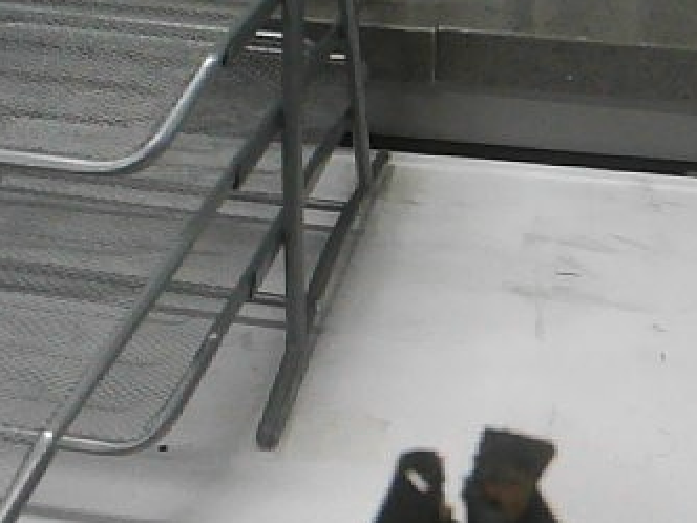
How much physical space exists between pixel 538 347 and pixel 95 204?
282 millimetres

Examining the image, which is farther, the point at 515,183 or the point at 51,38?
the point at 515,183

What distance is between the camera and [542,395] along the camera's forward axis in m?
0.51

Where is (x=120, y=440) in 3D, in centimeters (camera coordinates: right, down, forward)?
(-9.1, 7.2, 42.9)

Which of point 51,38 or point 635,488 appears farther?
point 51,38

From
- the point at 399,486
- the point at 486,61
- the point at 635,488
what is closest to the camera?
the point at 399,486

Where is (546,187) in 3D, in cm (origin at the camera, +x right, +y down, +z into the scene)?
(13.2, -4.9, 67.6)

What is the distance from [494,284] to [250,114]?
0.606 feet

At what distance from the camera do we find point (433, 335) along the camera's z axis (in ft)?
1.82

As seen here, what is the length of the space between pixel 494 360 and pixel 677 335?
0.10 metres

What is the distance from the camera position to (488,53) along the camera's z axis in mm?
662

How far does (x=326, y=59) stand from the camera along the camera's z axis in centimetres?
56.0

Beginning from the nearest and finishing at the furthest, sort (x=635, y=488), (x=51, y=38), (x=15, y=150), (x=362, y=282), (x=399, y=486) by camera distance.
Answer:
(x=399, y=486) < (x=15, y=150) < (x=635, y=488) < (x=51, y=38) < (x=362, y=282)

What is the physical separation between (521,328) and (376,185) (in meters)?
0.17

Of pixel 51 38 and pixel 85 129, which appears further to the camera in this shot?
pixel 51 38

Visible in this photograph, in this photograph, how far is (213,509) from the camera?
45.9 centimetres

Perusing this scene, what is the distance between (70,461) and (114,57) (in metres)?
0.18

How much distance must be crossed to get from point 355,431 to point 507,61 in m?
0.29

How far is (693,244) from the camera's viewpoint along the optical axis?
2.030 feet

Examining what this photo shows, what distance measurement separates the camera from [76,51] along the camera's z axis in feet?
1.57

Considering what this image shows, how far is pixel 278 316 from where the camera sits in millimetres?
569

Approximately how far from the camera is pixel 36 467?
0.33m

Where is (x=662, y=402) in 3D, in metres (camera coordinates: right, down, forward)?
(0.156, 0.070, 0.505)
